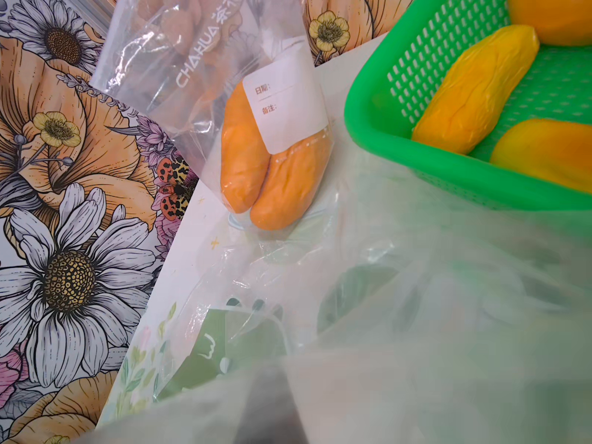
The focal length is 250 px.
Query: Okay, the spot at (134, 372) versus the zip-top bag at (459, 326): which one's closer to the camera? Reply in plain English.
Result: The zip-top bag at (459, 326), I think.
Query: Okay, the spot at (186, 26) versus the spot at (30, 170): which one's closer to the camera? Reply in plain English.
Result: The spot at (186, 26), I think.
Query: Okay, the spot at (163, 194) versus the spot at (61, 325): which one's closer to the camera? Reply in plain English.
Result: The spot at (61, 325), I think.
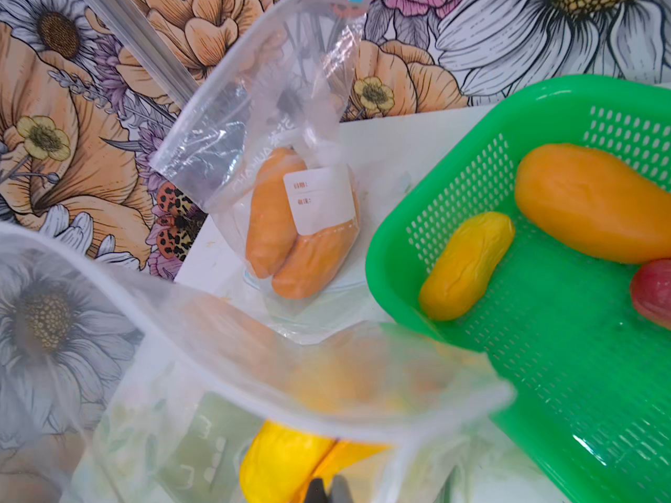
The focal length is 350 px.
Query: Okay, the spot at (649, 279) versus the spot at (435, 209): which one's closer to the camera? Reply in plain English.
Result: The spot at (649, 279), I think.
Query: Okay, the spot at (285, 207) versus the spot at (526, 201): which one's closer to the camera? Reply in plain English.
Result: The spot at (526, 201), I think.
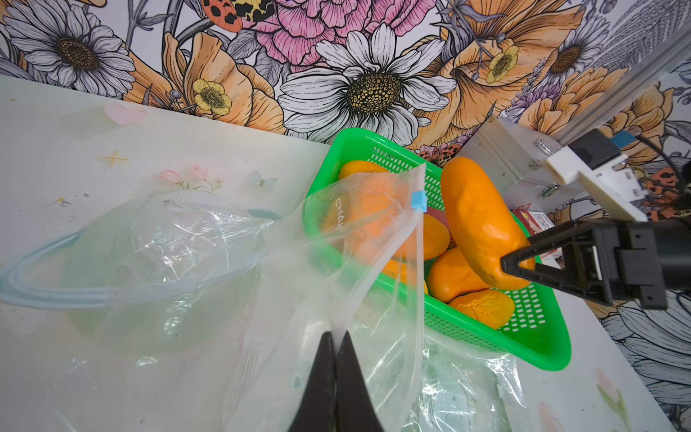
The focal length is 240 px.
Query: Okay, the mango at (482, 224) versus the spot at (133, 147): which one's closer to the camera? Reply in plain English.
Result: The mango at (482, 224), I think.
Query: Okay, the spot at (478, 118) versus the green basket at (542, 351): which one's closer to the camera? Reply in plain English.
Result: The green basket at (542, 351), I think.
